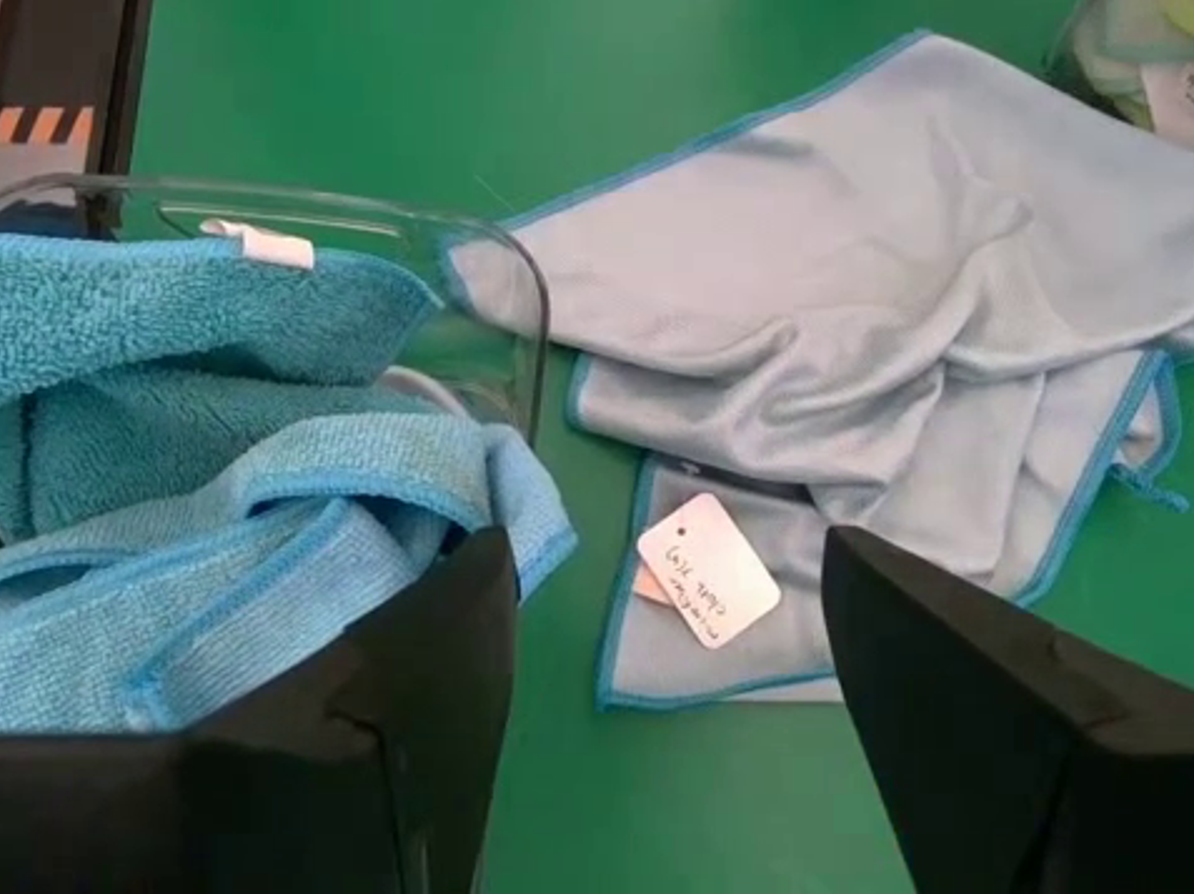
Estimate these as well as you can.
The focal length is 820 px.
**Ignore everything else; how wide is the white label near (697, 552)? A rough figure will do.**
Approximately 35 mm

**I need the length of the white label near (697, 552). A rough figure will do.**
Approximately 49 mm

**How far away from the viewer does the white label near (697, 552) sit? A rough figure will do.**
Approximately 304 mm

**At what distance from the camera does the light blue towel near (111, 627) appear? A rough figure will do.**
Approximately 200 mm

